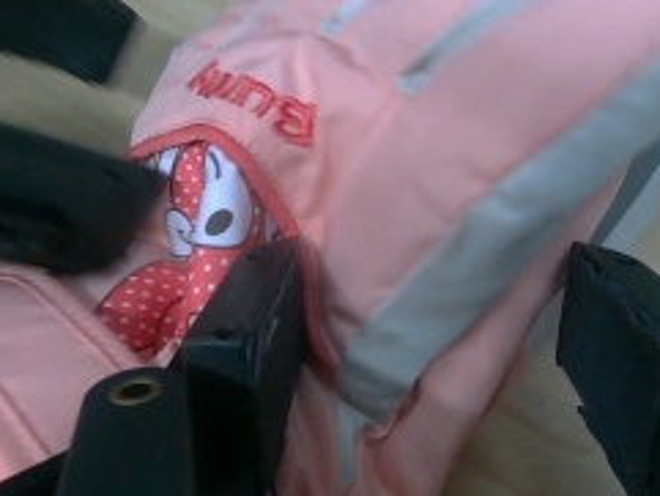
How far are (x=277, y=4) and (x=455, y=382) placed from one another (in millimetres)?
69

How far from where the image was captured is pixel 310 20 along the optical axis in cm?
9.7

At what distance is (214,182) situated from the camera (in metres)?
0.090

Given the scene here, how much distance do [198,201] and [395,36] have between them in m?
0.038

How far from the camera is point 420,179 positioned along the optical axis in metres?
0.079

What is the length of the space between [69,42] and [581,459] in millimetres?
164

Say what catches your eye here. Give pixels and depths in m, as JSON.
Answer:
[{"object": "glove", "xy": [453, 182], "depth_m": 0.076}]

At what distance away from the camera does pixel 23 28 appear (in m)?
0.153

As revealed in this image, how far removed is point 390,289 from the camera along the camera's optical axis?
0.083 m

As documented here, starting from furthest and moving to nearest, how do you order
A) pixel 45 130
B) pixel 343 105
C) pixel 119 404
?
pixel 45 130
pixel 343 105
pixel 119 404

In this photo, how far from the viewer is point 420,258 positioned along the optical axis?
8.0 centimetres

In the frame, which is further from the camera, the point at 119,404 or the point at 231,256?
the point at 231,256

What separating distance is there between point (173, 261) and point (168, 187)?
1.2 cm

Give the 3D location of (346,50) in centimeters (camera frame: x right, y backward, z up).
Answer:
(0.3, -9.1, 3.0)

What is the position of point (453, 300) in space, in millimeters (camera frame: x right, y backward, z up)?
(17, -82, -7)

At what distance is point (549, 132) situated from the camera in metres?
0.072

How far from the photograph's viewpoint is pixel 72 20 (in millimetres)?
155

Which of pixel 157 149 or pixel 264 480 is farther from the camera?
pixel 157 149
